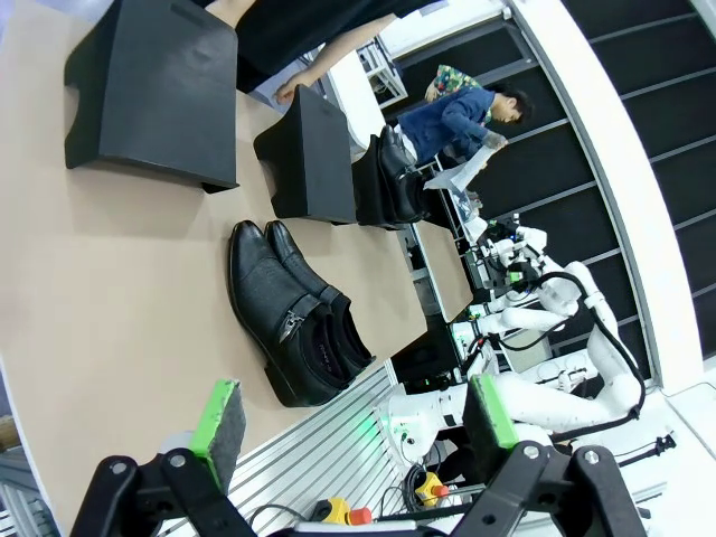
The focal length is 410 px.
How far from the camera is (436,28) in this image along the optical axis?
4.85 meters

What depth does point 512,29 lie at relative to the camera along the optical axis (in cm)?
463.0

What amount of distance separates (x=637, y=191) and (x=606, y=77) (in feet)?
4.87

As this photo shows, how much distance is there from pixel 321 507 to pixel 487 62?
566.6 centimetres

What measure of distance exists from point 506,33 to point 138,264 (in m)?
5.90

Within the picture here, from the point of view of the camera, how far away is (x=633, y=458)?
1.929ft

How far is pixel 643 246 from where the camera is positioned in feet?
12.99

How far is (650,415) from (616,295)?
1603 mm

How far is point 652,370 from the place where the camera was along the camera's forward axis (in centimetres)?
407.5

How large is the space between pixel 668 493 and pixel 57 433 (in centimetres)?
349.3

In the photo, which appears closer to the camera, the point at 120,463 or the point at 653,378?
the point at 120,463

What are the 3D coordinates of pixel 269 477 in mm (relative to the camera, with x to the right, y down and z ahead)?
(-155, 354, 640)

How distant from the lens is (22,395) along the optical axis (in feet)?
0.77

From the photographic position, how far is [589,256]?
14.820 feet

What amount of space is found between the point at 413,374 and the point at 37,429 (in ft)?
7.02

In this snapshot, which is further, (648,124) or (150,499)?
(648,124)

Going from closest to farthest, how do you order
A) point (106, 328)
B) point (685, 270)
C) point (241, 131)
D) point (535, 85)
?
point (106, 328) → point (241, 131) → point (685, 270) → point (535, 85)

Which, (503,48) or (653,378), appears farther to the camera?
(503,48)

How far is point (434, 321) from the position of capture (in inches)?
85.42

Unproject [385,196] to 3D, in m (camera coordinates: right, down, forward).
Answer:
(0.073, -0.207, 1.057)

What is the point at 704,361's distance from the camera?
142.18 inches

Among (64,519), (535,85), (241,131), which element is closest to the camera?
(64,519)

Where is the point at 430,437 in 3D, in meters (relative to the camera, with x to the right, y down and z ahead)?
(0.210, 0.472, 1.099)
